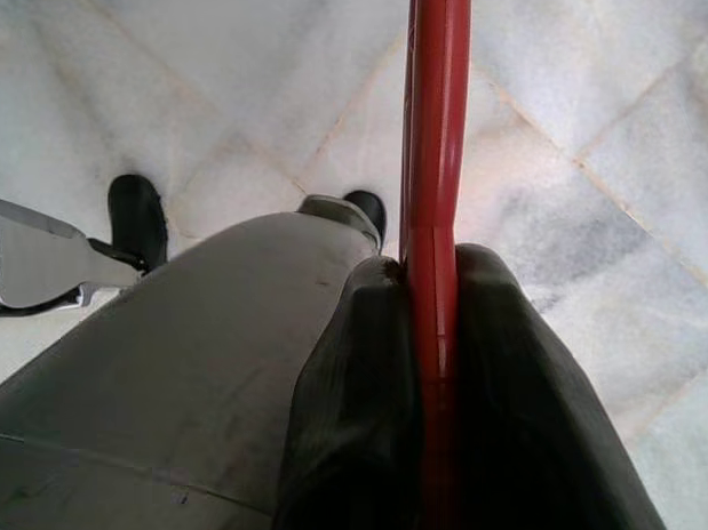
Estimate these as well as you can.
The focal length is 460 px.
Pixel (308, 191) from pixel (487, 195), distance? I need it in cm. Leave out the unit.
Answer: 23
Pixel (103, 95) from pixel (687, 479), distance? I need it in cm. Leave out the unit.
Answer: 96
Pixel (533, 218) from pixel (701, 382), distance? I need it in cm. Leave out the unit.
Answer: 33
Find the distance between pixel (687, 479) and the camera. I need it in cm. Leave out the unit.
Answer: 66
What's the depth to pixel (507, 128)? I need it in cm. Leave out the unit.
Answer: 57
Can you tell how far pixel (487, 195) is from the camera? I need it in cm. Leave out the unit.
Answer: 59
